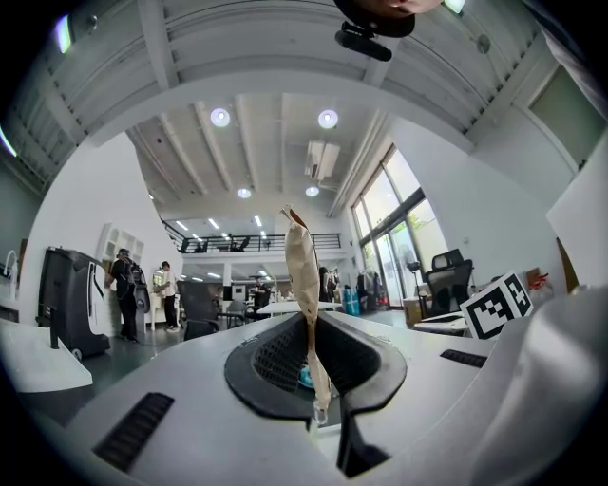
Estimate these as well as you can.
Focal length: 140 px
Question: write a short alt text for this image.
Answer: wide-angle gripper camera view of a high-ceilinged white workspace with tall windows.

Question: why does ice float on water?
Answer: ice is less dense than liquid water because water expands when it freezes.

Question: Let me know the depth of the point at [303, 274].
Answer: Somewhere near 0.09 m.

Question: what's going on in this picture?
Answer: a fisheye view from a gripper shows a thin, crinkled tan item upright in front of the camera, with a big bright workspace and a few people behind it.

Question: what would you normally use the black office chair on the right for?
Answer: sitting at a desk

